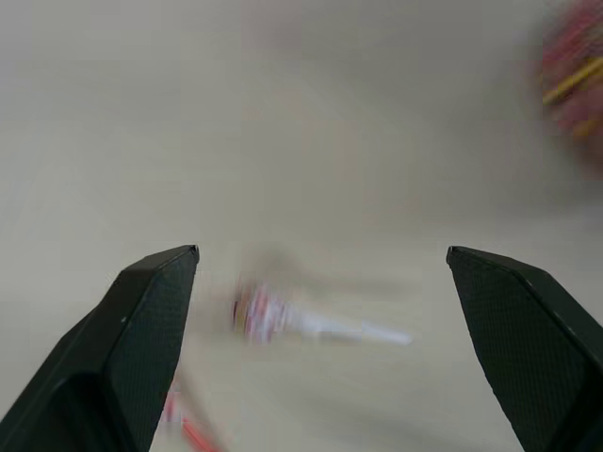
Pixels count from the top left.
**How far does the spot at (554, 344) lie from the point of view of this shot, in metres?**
Estimated at 0.062 m.

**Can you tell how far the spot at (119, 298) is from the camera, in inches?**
I'd say 2.6 in.

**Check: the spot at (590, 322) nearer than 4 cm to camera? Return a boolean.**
false

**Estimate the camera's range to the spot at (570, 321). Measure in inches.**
Roughly 2.4 in.

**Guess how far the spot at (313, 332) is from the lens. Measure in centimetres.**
18.2 cm.

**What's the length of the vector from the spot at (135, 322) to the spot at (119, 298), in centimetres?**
Best guess: 0.6 cm.

